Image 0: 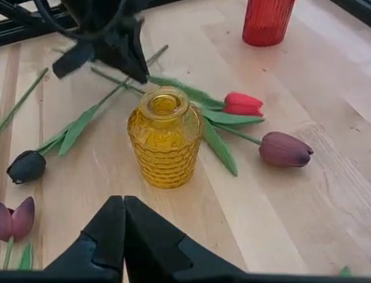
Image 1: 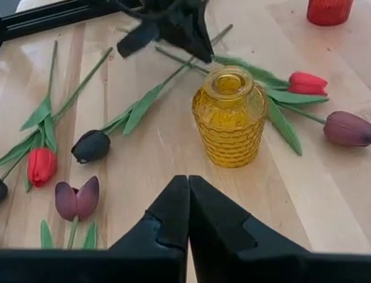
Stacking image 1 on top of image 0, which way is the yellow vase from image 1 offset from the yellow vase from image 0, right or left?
Right
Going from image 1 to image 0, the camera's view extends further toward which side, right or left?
Right
